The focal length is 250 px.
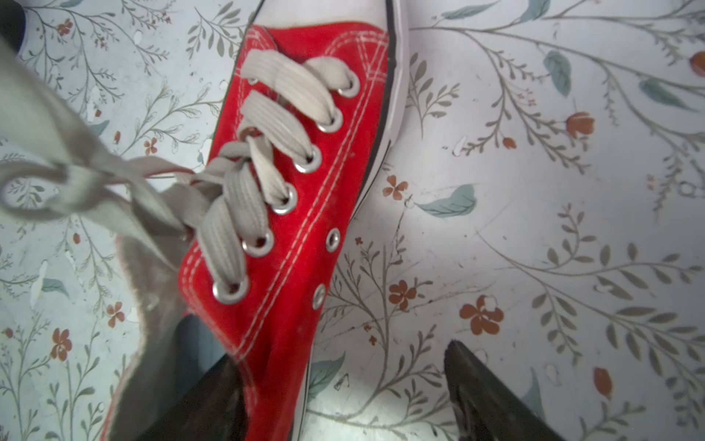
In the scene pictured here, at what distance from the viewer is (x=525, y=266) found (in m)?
0.11

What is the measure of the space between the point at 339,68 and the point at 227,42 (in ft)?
0.41

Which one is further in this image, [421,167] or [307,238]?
[421,167]

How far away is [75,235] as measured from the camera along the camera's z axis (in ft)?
0.56

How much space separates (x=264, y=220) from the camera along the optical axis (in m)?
0.08

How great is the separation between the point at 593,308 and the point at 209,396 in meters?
0.15

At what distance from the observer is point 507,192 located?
117 mm

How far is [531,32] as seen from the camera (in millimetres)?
125

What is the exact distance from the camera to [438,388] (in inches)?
4.38

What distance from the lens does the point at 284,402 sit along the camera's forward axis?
3.19 inches

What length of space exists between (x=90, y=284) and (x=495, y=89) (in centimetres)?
26.9

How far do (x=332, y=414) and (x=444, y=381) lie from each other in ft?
0.18

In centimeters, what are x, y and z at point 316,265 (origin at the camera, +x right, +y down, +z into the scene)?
(-1.1, 1.6, 8.3)

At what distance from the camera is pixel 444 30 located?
136 mm

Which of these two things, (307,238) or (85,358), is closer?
(307,238)

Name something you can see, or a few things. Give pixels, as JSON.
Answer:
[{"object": "red canvas lace-up sneaker", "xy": [313, 183]}]

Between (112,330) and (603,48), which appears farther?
(112,330)

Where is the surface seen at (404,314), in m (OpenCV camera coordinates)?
(0.026, 0.044, 0.119)
